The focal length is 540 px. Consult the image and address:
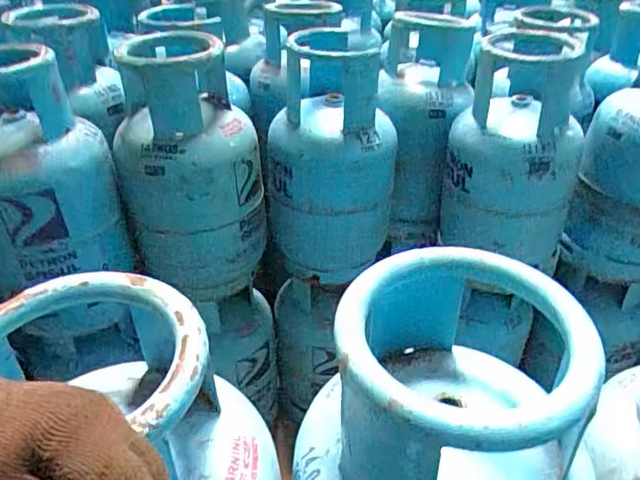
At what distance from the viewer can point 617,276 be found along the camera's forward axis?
1407mm

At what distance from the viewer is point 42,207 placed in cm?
100.6

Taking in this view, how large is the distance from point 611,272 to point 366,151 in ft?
2.42

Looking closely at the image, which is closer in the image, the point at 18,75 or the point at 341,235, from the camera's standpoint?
the point at 18,75

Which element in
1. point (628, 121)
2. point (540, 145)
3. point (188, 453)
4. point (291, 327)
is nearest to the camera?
point (188, 453)

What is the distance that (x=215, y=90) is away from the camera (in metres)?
1.09

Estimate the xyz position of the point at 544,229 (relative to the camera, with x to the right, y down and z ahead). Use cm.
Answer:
(55.5, -2.6, 132.9)

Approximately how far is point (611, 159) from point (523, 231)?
268 mm

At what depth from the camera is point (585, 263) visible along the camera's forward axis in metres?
1.39

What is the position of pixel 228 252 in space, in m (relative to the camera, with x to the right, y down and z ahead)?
(-0.198, 0.026, 1.183)

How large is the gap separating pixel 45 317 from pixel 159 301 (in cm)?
10.3

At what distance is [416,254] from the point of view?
1.681 ft

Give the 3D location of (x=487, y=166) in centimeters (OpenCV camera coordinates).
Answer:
(38.4, -16.9, 123.2)

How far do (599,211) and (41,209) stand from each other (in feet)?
4.03

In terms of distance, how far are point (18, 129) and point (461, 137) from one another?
3.023 feet

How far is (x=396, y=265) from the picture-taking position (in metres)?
0.50

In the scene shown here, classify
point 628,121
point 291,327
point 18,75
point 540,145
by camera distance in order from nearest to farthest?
point 18,75 → point 540,145 → point 628,121 → point 291,327

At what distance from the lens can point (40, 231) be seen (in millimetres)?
1029

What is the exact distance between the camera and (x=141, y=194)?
108.1cm

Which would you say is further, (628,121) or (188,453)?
(628,121)

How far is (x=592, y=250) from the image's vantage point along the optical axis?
1.37 metres

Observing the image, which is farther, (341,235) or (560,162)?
(341,235)

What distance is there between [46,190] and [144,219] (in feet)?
0.61
